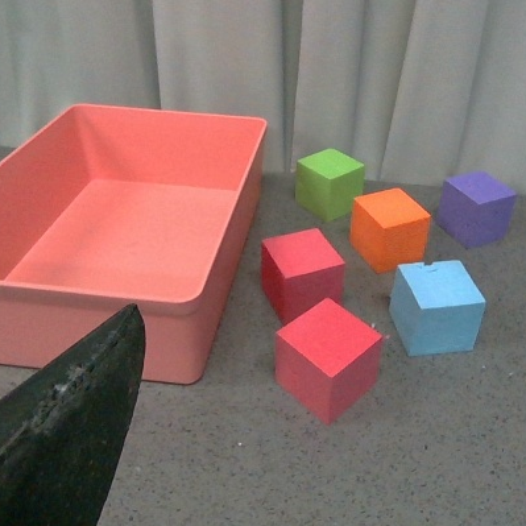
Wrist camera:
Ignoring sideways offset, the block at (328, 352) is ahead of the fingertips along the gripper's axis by 21.3cm.
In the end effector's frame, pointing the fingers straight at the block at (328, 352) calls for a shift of 0.3cm to the right and 20.7cm down.
